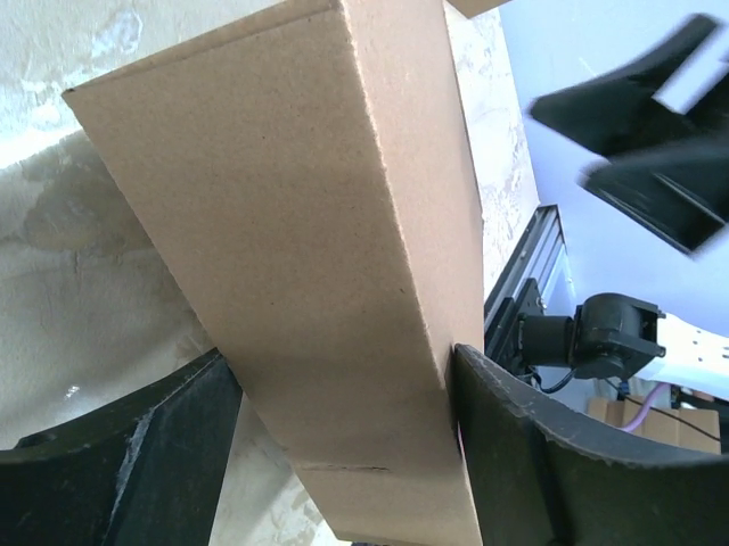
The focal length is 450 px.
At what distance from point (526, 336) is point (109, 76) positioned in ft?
1.708

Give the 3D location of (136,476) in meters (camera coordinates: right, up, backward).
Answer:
(-0.042, -0.035, -0.078)

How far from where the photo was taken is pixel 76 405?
0.572 feet

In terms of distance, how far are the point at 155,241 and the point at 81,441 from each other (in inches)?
2.09

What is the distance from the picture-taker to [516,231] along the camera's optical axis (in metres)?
0.603

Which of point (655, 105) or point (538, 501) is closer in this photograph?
point (538, 501)

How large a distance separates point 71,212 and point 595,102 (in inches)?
12.13

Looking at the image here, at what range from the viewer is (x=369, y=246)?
10.0 cm

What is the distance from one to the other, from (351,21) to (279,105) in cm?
2.0

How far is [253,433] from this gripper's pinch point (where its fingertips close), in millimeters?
126

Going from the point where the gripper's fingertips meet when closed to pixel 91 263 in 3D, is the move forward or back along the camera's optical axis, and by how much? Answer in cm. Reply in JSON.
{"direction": "forward", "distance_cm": 3.3}

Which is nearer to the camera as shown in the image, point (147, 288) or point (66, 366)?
point (66, 366)

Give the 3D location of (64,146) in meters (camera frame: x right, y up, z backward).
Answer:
(-0.122, 0.052, -0.175)

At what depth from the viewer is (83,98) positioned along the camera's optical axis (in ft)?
0.299

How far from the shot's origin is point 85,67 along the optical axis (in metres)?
0.182

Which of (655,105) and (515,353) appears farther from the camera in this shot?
(515,353)

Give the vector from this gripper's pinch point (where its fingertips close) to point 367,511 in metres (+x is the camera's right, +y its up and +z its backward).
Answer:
(0.007, -0.060, -0.010)

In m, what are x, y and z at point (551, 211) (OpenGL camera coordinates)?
(0.301, 0.110, -0.741)

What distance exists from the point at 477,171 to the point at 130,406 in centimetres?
47.3

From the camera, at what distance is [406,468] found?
0.458ft

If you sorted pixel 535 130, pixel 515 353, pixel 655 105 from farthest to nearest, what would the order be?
pixel 535 130 → pixel 515 353 → pixel 655 105

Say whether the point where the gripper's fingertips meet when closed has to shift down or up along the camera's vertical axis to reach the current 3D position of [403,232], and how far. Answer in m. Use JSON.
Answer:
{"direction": "up", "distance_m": 0.034}

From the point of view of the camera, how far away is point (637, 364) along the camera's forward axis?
45.4cm

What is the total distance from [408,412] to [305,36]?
9.7 cm

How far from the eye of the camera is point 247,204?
0.099 meters

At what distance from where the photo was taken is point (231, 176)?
0.096 metres

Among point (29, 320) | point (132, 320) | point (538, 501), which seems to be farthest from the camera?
point (132, 320)
